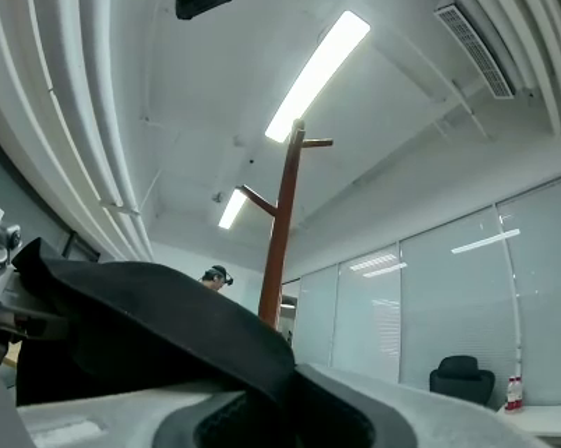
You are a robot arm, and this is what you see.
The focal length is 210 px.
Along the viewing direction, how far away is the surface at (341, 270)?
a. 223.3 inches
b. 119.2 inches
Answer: b
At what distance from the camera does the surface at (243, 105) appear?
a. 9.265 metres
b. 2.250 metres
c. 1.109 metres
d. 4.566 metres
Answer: b
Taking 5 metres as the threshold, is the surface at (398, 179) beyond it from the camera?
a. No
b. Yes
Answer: a
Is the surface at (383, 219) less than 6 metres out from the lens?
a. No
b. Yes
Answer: b
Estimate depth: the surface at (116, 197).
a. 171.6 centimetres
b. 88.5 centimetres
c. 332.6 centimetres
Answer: a
